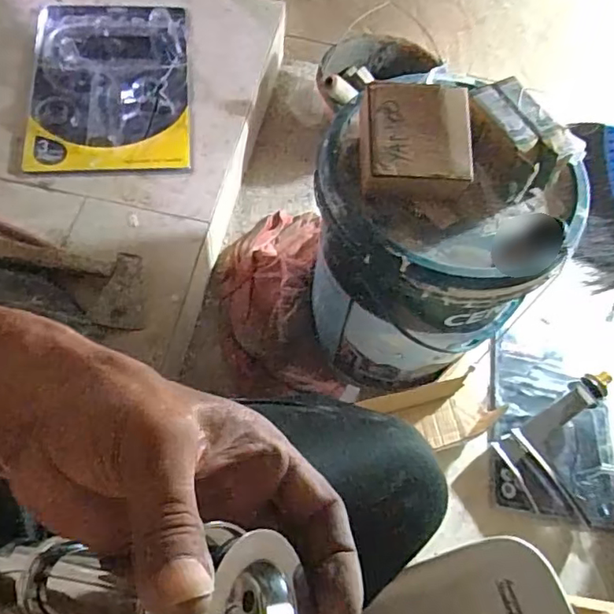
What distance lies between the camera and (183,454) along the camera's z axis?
205mm

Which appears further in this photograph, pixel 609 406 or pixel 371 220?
pixel 609 406

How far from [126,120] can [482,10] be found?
0.717 m

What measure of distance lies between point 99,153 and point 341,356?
50.6 cm

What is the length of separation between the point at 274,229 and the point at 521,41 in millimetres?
643

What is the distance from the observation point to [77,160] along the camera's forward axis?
0.920 meters

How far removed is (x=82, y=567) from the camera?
271 mm

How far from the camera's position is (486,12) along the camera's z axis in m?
1.125

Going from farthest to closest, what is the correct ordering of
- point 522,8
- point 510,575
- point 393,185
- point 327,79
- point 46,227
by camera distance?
point 522,8 > point 327,79 > point 46,227 > point 393,185 > point 510,575

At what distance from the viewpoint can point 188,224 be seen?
89.5cm

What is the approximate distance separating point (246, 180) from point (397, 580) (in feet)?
2.634

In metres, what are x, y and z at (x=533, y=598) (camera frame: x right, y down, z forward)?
(0.175, 0.225, 0.444)

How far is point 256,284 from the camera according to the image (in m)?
0.940

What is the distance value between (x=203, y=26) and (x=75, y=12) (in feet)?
0.745

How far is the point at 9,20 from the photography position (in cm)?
107.5

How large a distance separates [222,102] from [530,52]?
2.107ft

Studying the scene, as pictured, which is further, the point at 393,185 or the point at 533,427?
the point at 533,427

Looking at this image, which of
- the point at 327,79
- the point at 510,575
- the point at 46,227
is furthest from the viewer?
the point at 327,79

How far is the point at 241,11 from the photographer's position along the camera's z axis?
3.636 ft

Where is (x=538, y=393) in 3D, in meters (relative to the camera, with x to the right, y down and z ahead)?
(0.364, 0.136, 0.903)

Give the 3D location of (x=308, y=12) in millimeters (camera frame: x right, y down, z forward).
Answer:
(4, -616, 1202)

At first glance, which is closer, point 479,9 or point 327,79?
point 327,79

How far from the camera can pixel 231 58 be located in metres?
1.048
